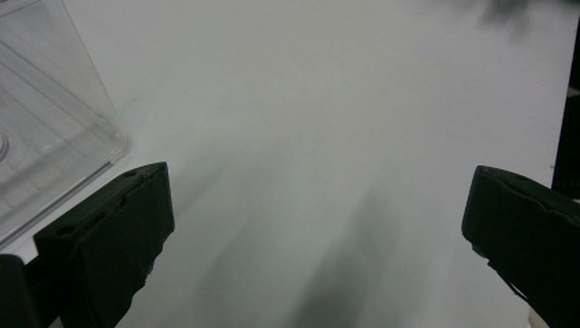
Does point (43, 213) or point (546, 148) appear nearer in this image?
point (43, 213)

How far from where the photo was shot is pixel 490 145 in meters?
0.186

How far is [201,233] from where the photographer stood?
0.127 m

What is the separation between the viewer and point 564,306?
62 millimetres

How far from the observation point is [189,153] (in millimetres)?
146

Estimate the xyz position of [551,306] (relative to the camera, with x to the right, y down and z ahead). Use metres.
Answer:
(0.057, 0.031, 0.064)

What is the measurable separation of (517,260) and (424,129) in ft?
0.403

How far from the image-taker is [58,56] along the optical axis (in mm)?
162

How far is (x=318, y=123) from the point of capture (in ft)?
0.556

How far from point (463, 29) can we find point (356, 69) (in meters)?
0.126

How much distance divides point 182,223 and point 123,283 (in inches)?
2.41

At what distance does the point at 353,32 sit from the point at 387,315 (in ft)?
0.624

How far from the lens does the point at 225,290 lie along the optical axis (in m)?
0.117

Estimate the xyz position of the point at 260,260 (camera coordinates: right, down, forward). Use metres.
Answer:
(-0.013, 0.041, 0.125)

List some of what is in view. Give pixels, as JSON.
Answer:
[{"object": "clear tray", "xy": [48, 129]}]

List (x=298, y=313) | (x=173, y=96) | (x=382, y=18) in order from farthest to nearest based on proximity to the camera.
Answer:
(x=382, y=18), (x=173, y=96), (x=298, y=313)

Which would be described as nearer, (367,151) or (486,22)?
(367,151)

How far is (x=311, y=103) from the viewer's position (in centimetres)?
17.7
